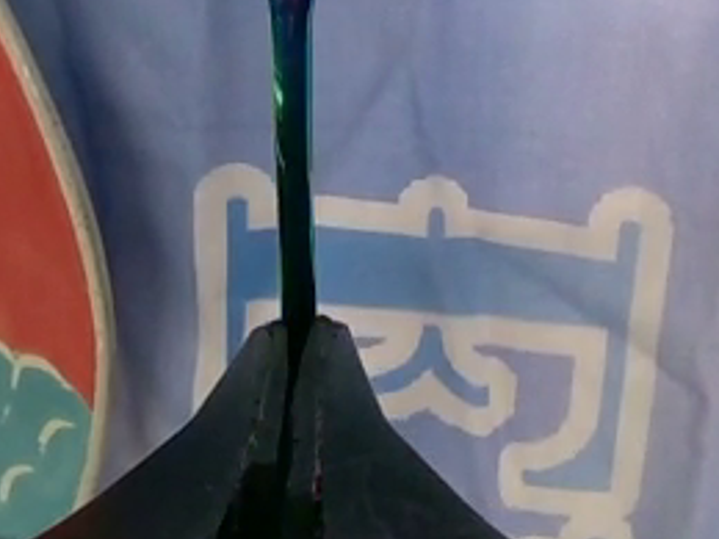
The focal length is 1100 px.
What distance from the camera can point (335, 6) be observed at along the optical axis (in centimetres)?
16.5

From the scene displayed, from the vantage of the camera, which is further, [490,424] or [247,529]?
[490,424]

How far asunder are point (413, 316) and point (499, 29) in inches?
1.94

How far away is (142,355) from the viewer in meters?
0.186

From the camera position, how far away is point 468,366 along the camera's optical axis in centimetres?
18.6

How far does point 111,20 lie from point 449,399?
0.083 metres

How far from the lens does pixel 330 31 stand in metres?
0.166

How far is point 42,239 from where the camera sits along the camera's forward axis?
0.171 metres

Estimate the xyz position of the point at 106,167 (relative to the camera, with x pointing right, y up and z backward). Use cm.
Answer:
(-4.1, 1.6, -17.4)

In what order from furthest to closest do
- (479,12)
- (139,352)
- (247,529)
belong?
(139,352) → (479,12) → (247,529)

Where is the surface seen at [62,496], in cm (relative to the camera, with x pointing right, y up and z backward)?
(-5.0, -3.8, -18.7)

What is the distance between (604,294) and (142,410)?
80 mm

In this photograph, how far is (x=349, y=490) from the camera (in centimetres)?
8.8

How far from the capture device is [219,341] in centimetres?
18.4

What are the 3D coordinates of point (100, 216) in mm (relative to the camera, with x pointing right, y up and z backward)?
(-42, 9, -177)

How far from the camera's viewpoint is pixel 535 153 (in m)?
0.172

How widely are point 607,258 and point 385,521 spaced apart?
10.5 centimetres

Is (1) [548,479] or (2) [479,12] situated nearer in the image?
(2) [479,12]

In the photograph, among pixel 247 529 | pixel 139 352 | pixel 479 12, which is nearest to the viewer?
pixel 247 529

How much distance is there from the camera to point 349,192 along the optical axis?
17.5cm

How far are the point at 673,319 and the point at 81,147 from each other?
100 millimetres

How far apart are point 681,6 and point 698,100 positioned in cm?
1.5
